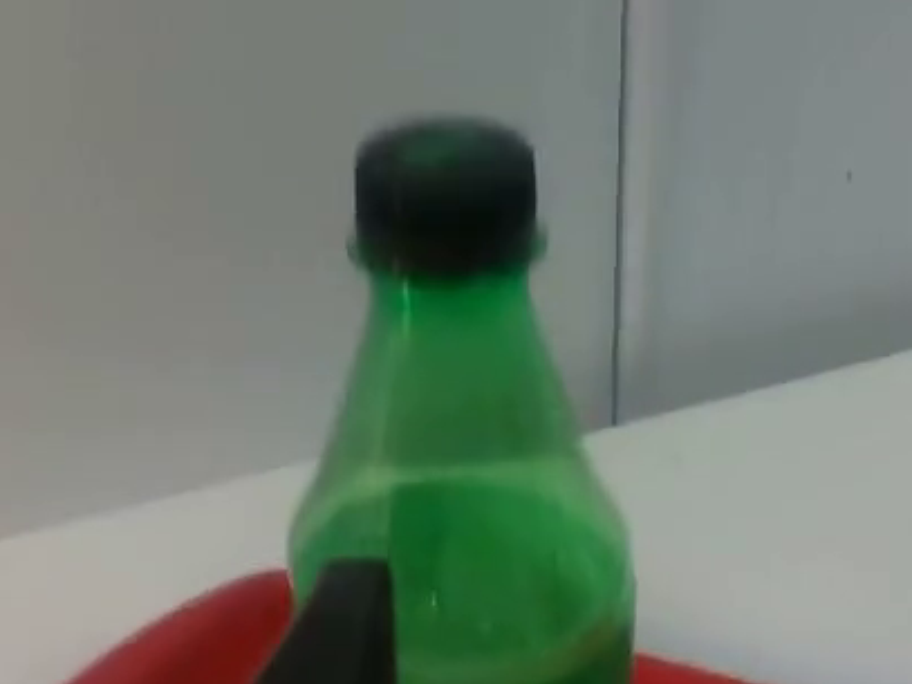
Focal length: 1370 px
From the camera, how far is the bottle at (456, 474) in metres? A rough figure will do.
0.24 m
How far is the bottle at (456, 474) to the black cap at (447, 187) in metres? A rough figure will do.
0.06 m
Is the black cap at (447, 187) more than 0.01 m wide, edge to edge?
yes
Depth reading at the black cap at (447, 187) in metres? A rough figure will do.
0.21 m
